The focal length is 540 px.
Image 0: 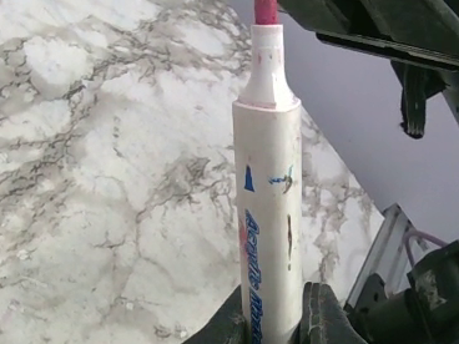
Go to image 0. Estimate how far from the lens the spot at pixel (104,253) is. about 37.5 centimeters
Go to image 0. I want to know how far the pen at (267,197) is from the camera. about 9.7 centimeters
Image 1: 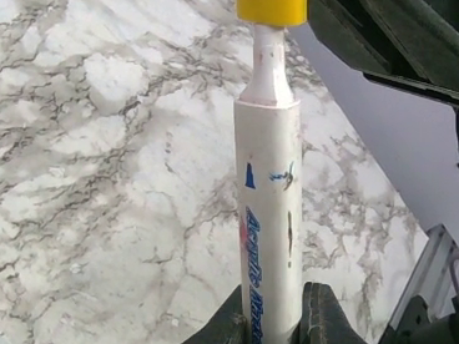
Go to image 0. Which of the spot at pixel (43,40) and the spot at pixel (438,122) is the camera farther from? the spot at pixel (438,122)
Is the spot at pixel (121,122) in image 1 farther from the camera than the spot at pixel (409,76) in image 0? yes
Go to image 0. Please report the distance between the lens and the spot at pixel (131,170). about 44.3 centimeters
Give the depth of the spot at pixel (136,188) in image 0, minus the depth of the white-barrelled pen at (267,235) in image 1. 33.6 centimeters
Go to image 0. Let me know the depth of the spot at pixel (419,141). about 77.4 centimeters
